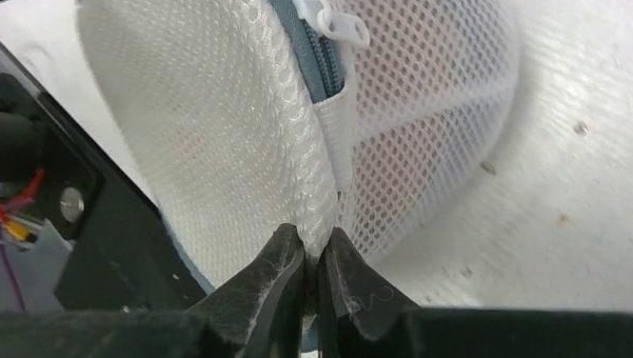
Looking through the camera, the surface at (560, 138) is about 212 mm away.
Of the surface at (272, 311) and the surface at (602, 30), the lower depth value goes to the surface at (272, 311).
The surface at (602, 30) lies at a distance from the surface at (143, 186) of about 318 mm.
The depth at the surface at (516, 331) is 33 mm.
Of the surface at (67, 92) and the surface at (321, 18), the more distant from the viewpoint is the surface at (67, 92).
As the crow flies, the surface at (560, 138) to the surface at (321, 18) is 156 mm.
